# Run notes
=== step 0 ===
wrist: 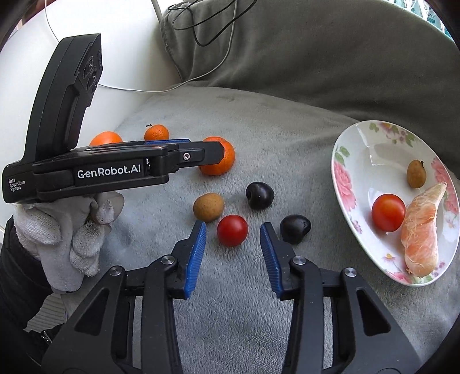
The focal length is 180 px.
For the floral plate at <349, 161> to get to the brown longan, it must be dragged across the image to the left.
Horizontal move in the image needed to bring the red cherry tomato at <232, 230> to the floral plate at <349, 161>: right.
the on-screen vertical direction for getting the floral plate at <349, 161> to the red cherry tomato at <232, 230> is down
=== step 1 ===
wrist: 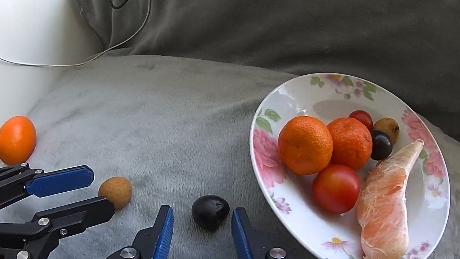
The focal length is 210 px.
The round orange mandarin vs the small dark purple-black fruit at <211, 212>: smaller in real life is the small dark purple-black fruit.
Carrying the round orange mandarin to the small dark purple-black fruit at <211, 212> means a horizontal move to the left in the frame.
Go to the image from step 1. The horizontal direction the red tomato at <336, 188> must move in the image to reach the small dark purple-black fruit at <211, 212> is left.
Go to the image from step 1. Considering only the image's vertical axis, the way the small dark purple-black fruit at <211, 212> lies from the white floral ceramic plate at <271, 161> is down.
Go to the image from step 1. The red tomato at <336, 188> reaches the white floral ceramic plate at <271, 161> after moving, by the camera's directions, 1.4 inches left, 0.6 inches up and 0.9 inches forward.
